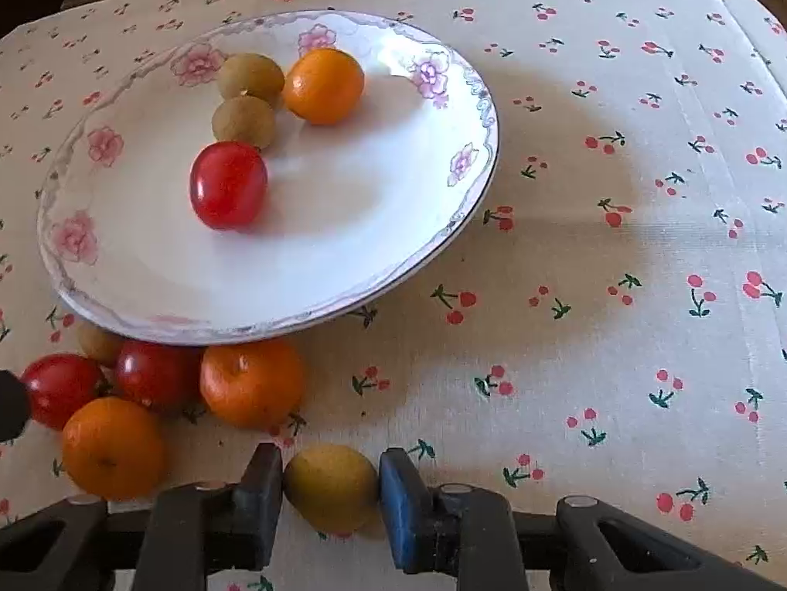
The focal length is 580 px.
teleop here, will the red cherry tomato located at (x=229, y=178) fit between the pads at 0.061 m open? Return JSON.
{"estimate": true}
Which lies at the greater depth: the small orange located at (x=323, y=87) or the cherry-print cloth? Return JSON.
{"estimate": "small orange"}
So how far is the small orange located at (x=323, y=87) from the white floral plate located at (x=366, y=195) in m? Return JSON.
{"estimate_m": 0.051}
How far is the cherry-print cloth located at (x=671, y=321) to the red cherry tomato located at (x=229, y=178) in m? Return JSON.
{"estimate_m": 0.169}
